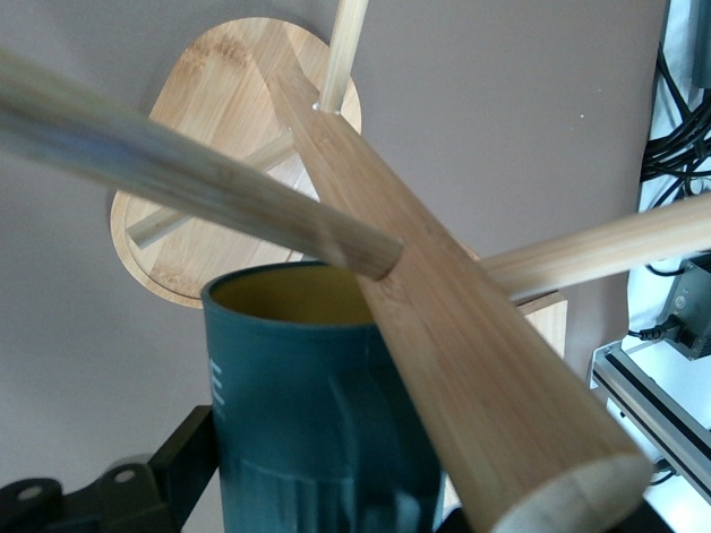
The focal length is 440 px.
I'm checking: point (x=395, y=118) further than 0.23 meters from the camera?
Yes
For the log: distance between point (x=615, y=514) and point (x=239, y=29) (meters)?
0.284 meters
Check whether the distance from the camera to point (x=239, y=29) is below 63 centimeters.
Yes
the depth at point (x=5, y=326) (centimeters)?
32.9 centimeters
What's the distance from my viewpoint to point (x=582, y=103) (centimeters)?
35.4 centimeters
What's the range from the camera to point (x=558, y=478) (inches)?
1.9 inches
